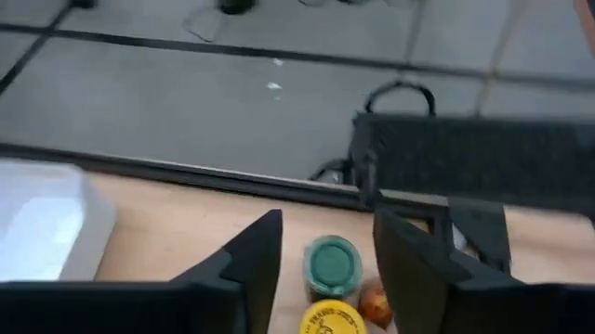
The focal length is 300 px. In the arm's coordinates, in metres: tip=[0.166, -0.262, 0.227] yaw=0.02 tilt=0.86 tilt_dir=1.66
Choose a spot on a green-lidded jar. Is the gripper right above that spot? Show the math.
Green-lidded jar: at (331, 258)
Going straight down, the gripper lands at: (327, 278)
Offset right in the image ~ 0.004 m
Offset up in the image ~ 0.015 m
Image right, in the arm's axes = (cos(yaw), sin(yaw)) = (cos(0.02), sin(0.02)) = (1.000, 0.020)
Image up, in the arm's axes = (-sin(yaw), cos(yaw)) = (-0.020, 1.000)
Move = offset right * image right + offset up * image up = 0.004 * (1.000, 0.020) + 0.015 * (-0.020, 1.000) = (0.004, 0.015) m
Goal = tip + move = (0.166, -0.262) + (0.004, 0.015) = (0.170, -0.247) m
Distance to move = sqrt(0.004**2 + 0.015**2) = 0.016 m
Lined up (within 0.02 m)? 0.016 < 0.02, so yes
